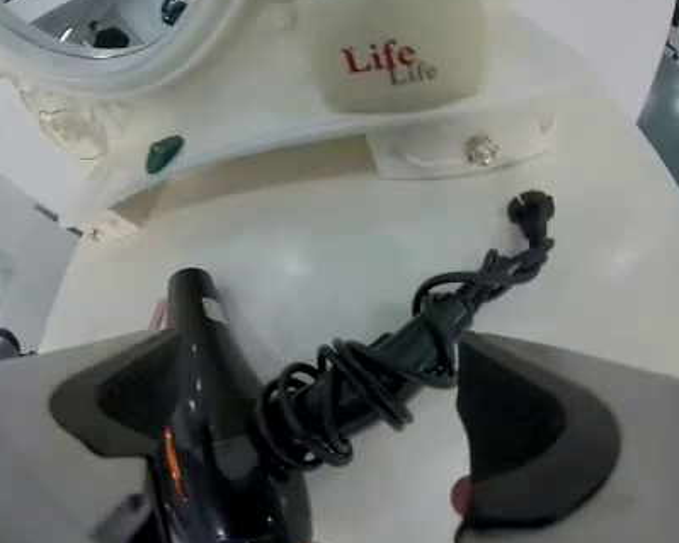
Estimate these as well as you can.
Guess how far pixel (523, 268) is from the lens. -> 165 mm from the camera.
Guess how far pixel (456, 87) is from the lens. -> 117 mm from the camera.
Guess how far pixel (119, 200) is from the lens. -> 245 mm from the camera.
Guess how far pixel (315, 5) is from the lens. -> 89 mm from the camera.
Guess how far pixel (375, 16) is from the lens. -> 86 mm from the camera.
